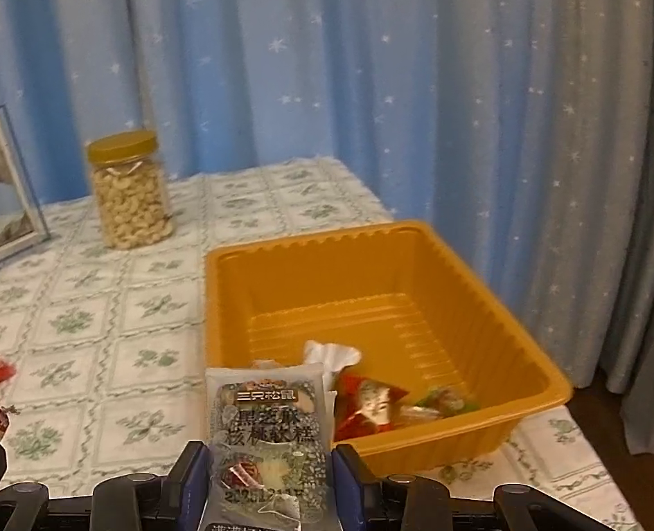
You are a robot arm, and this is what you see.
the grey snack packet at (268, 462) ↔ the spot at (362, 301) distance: 38cm
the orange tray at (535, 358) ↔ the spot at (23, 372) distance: 44cm
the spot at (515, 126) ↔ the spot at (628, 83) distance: 32cm
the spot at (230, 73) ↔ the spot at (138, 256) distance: 47cm
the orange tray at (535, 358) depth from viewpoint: 31cm
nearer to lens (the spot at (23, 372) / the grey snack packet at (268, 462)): The grey snack packet at (268, 462)
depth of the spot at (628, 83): 102cm
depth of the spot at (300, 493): 12cm
